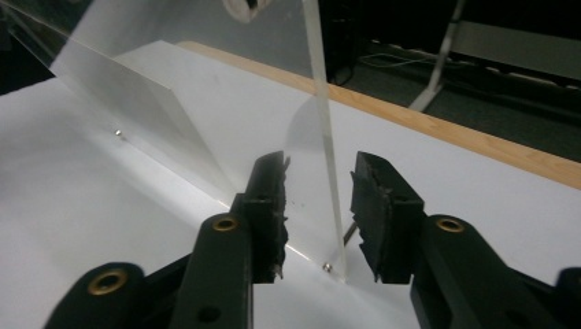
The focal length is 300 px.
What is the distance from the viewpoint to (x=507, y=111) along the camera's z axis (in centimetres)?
155.5

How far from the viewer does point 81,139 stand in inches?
15.20

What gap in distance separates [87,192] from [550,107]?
2.066m

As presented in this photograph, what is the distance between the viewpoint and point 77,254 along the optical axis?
0.263 metres

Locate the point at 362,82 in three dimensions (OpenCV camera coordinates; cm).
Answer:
(43.6, -48.9, 179.2)

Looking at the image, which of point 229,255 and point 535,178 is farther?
point 535,178

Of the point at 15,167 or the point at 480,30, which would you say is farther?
the point at 480,30

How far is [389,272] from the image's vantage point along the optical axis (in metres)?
0.081

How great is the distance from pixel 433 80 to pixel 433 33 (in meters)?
0.414

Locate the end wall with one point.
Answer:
(325, 137)

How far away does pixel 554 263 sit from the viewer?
253mm

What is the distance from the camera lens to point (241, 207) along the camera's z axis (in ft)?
0.256

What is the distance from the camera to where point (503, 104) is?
5.267 ft

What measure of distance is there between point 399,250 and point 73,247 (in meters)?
0.299

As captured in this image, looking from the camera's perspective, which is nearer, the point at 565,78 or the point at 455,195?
the point at 455,195

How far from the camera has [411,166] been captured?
342 mm

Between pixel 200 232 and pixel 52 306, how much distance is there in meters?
0.249

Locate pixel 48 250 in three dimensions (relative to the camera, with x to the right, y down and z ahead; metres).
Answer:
(-0.217, 0.077, 0.266)
